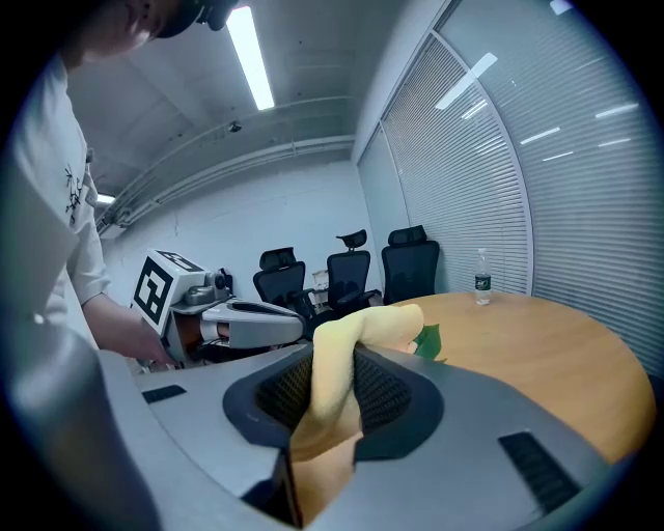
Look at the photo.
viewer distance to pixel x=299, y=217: 267cm
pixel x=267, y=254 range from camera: 128cm
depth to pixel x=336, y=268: 163cm
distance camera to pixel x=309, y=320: 148cm
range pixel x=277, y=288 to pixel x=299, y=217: 166cm
